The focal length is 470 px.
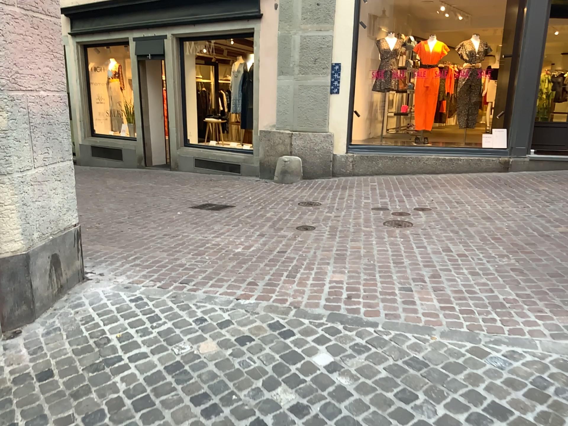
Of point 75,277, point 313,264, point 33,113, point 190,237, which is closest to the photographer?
point 33,113

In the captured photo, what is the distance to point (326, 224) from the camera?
494 centimetres

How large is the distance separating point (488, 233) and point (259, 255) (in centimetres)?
216

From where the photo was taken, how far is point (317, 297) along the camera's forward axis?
306 cm

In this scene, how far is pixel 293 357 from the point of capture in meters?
2.38

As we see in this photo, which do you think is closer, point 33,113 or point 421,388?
point 421,388

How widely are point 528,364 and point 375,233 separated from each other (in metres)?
2.38

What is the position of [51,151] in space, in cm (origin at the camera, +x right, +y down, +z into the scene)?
(-141, -38, 293)

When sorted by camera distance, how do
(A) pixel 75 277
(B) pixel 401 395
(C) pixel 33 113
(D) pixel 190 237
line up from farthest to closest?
(D) pixel 190 237 > (A) pixel 75 277 > (C) pixel 33 113 > (B) pixel 401 395

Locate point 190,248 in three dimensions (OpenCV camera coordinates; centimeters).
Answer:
(-78, 31, 417)

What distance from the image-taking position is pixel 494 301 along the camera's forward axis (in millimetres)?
2906

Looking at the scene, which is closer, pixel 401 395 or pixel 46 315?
pixel 401 395

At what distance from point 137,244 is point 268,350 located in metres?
2.30

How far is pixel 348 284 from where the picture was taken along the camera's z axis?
128 inches

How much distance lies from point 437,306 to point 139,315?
179 cm

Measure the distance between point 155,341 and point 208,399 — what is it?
0.60 m

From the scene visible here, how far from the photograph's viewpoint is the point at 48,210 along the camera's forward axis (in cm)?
295

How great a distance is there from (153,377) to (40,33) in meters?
2.06

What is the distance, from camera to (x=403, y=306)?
2885mm

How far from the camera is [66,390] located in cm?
219

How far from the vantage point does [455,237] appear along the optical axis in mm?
4305

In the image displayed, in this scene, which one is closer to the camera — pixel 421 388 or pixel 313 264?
pixel 421 388

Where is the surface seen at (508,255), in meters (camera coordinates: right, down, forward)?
(1.81, 0.33, 3.76)
